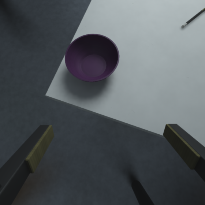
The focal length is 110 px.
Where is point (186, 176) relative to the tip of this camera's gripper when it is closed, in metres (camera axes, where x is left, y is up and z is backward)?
(-0.761, -0.644, -0.871)

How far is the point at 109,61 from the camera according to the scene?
25.6 cm

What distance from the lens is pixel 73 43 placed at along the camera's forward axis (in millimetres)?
240

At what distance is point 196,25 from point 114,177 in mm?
1146

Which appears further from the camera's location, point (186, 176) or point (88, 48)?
point (186, 176)

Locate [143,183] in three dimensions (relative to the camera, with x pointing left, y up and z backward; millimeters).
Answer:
(-370, -731, -971)

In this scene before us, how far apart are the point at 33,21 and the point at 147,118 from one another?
1940 mm

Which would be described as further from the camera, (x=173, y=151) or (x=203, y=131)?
(x=173, y=151)

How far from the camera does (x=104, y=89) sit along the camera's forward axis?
0.824ft

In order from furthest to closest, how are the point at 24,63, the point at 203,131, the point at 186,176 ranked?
the point at 24,63
the point at 186,176
the point at 203,131

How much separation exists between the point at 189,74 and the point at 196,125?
11.8 centimetres

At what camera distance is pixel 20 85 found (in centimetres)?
122.5

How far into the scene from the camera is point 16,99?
1186mm

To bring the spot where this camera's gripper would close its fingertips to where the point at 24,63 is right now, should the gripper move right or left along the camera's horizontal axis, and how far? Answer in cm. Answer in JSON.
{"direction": "left", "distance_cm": 95.2}

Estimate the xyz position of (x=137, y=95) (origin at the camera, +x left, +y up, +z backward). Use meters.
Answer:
(-0.080, 0.017, -0.246)

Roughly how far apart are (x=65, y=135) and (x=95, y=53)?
1000 mm

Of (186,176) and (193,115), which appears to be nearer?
(193,115)

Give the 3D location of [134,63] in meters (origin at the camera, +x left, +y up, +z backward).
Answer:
(-0.078, 0.095, -0.265)

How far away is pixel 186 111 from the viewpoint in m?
0.23

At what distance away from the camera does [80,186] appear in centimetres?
97.6

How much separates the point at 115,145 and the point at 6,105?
4.096ft

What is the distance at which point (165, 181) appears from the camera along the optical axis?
97.0 cm

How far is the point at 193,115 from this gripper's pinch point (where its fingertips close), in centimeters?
22.9

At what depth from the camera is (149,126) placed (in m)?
0.23

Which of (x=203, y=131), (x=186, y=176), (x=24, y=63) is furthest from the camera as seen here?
(x=24, y=63)

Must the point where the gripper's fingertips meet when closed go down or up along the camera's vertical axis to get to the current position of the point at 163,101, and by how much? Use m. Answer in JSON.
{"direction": "up", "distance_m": 0.028}

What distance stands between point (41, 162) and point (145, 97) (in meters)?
1.20
